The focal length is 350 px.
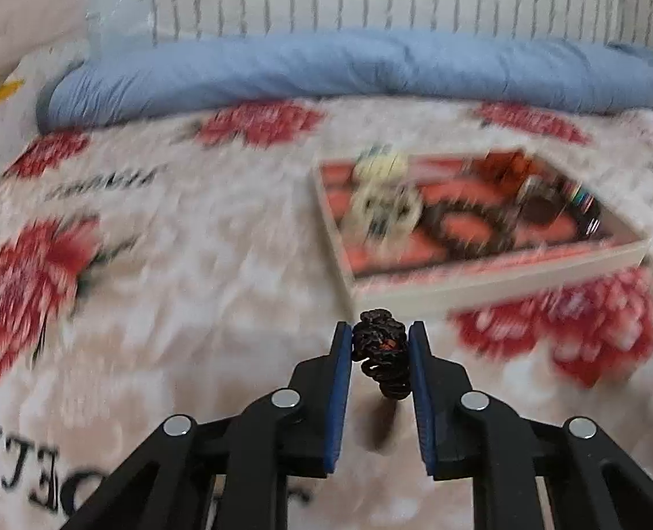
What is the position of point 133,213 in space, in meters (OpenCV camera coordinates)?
(-0.244, -0.060, 0.395)

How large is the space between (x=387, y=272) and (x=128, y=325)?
22.4 cm

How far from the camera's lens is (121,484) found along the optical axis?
4.8 centimetres

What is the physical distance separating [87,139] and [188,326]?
769 mm

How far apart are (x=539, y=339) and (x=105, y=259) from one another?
1.354 feet

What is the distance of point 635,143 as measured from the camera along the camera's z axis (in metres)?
0.590

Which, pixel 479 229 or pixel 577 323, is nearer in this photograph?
pixel 577 323

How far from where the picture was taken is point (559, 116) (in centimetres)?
69.4

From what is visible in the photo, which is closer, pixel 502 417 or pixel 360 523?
pixel 502 417

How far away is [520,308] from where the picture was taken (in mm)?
259

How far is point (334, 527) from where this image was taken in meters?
0.150

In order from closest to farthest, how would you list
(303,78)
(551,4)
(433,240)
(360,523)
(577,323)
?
1. (360,523)
2. (577,323)
3. (433,240)
4. (303,78)
5. (551,4)

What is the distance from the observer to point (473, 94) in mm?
726

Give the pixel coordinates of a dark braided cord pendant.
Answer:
(382,347)

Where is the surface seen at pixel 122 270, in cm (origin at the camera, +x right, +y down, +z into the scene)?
(-20.4, 0.8, 31.2)

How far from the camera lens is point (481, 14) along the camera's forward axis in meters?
0.938

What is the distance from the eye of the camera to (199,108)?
2.379 feet

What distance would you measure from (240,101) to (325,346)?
0.670m
